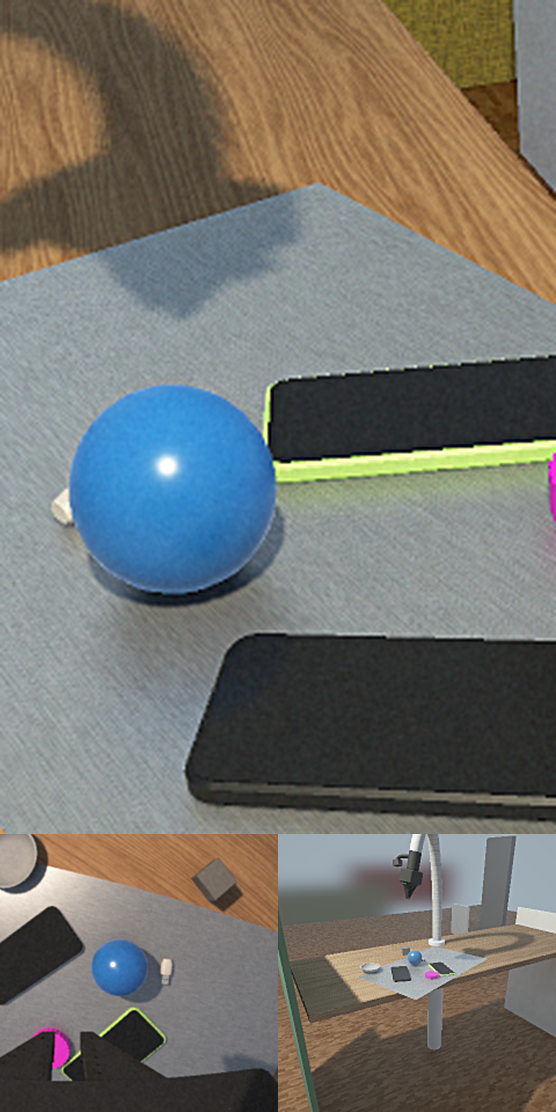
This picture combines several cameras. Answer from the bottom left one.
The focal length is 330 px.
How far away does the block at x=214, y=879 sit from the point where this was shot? Approximately 362 mm.
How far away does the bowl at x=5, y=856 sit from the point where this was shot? Approximately 371 mm.
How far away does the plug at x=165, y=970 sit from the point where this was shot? Approximately 407 mm.
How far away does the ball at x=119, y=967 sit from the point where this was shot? Approximately 346 mm.
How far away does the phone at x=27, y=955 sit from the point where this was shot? Approximately 395 mm.
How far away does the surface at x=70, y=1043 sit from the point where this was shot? Approximately 431 mm.
